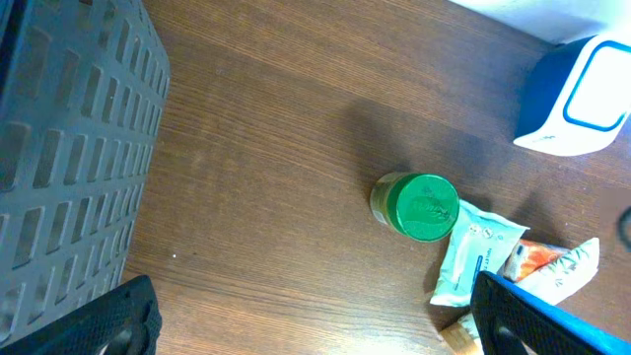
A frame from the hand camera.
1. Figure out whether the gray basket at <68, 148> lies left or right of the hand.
left
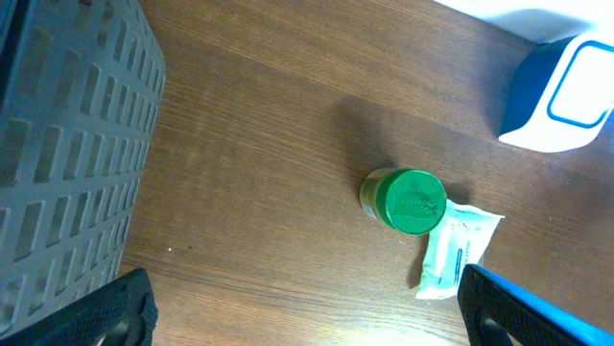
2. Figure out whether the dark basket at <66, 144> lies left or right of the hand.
left
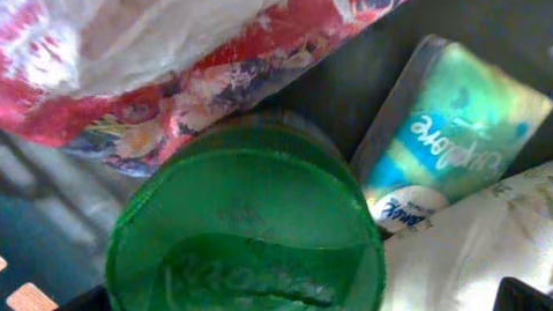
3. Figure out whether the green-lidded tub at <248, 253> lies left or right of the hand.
left
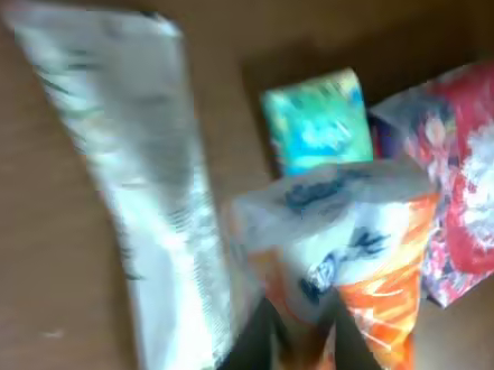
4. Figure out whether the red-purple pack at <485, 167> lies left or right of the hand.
right
